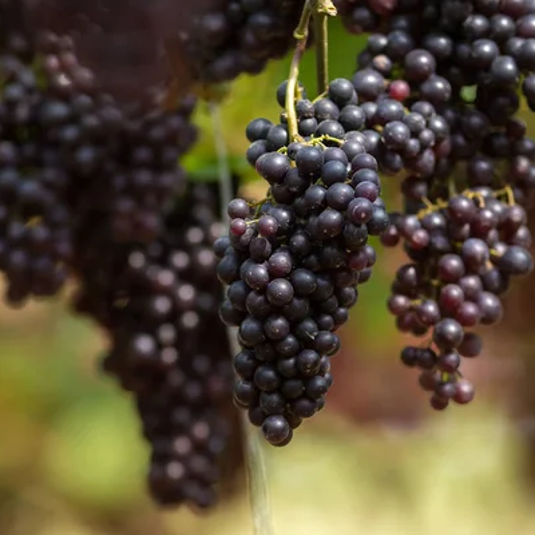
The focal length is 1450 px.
### For my lab report, what is the width of the grape bunch at (298, 258)? [centimetres] No need to be exact.
7

### What's the physical length of the vine stem at (294, 87)? [centimetres] No need to be exact.
7

### Length of the grape bunch at (298, 258)? [centimetres] No need to be exact.
17

